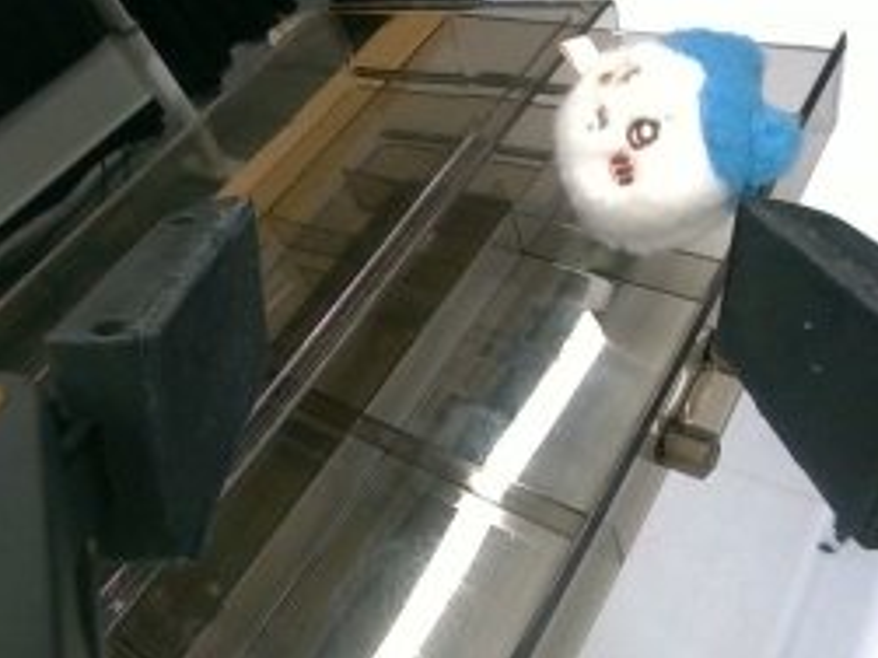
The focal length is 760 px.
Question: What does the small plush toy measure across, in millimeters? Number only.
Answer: 58

